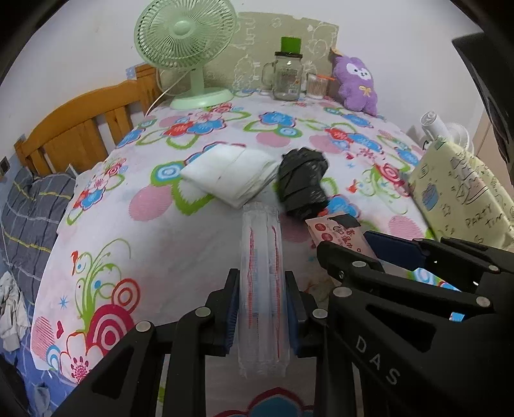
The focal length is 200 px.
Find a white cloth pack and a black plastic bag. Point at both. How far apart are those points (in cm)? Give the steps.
White cloth pack: pixel (233, 173), depth ≈ 19.1 cm
Black plastic bag: pixel (302, 168), depth ≈ 17.8 cm
Gap in the image plane ≈ 6.7 cm
Depth gap = 19.1 - 17.8 = 1.3 cm
Straight-line distance = √(gap in the image plane² + depth gap²) = √(6.7² + 1.3²) = 6.8 cm
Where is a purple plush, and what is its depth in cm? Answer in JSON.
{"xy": [357, 93], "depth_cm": 42.6}
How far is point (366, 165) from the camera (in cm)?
25.8
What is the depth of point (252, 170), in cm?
19.1
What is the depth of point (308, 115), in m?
0.381
